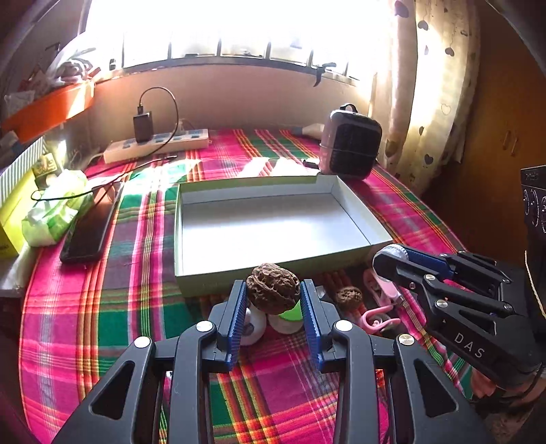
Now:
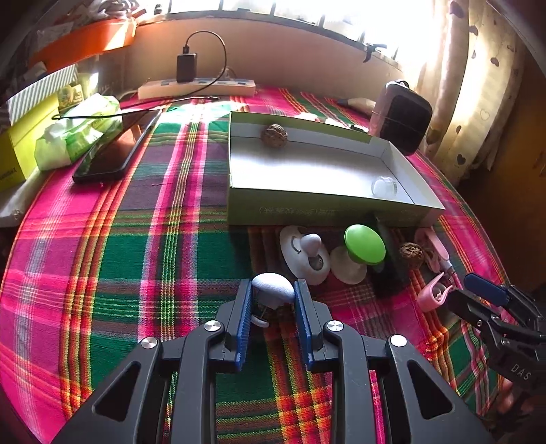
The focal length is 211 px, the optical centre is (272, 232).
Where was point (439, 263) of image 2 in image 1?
[388, 298]
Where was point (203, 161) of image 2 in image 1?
[161, 236]
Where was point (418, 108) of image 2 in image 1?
[365, 131]
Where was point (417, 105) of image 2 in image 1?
[364, 128]
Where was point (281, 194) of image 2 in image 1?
[215, 274]
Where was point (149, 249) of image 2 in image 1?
[130, 322]
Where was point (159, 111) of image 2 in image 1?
[123, 182]
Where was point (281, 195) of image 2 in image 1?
[215, 275]
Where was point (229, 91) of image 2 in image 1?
[184, 146]
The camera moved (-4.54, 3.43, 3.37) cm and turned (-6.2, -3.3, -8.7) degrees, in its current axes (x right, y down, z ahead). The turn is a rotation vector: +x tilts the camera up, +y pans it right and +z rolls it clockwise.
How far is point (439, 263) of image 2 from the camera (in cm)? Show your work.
Match in image 1: (388, 298)
Lens distortion: too large to triangulate
Estimated depth ≈ 16.1 cm
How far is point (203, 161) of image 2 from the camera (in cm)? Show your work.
Match in image 1: (161, 236)
Lens distortion: too large to triangulate
Estimated depth ≈ 19.9 cm
